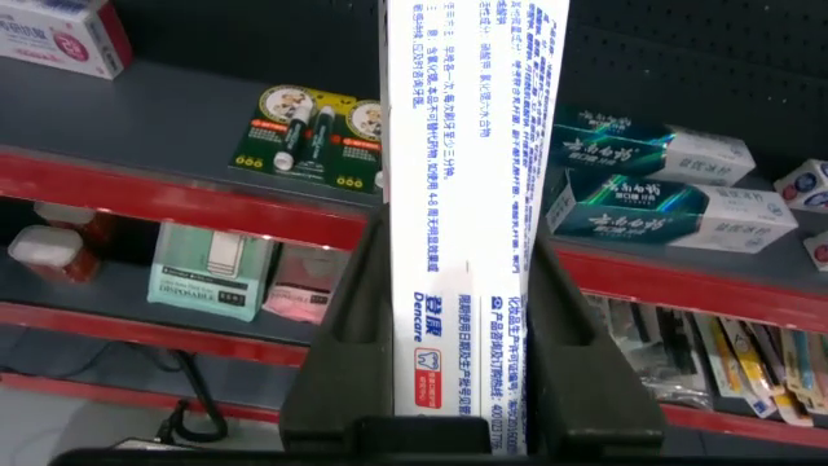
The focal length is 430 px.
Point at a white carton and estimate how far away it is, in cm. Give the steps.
Pixel: (804, 187)
Opposite edges: (800, 167), (800, 209)
Apparent span = 209 - 167 = 42 px
Physical span ~ 4.5 cm
Depth = focal length * physical span / apparent span = 430 * 4.5 / 42 = 46.1 cm
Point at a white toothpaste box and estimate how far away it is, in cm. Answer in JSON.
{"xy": [65, 34], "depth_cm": 37.7}
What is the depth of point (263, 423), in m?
1.071
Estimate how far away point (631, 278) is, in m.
0.383
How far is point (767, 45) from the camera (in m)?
0.516
